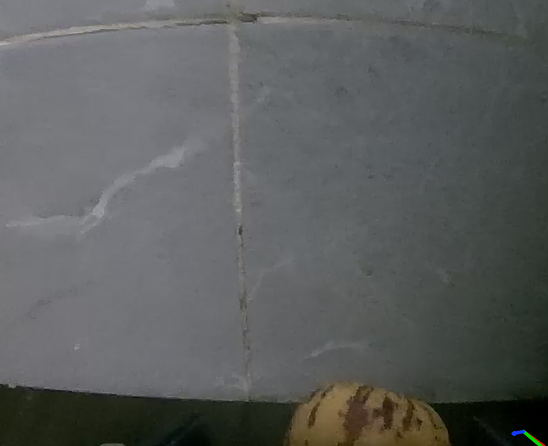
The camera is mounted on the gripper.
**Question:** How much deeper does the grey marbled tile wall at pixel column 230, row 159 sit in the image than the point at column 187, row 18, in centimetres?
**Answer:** 2.2 cm

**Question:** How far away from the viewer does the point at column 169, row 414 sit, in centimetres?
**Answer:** 19.3 cm

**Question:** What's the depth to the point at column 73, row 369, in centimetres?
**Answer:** 19.5 cm

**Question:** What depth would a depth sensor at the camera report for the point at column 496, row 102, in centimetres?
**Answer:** 12.8 cm

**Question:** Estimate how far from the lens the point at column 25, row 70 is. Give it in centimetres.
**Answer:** 12.8 cm

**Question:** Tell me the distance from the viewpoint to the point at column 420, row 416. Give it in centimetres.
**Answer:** 13.3 cm

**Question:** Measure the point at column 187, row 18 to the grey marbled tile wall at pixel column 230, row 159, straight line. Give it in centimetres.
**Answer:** 4.1 cm

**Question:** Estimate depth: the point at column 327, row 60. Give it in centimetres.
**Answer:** 12.5 cm

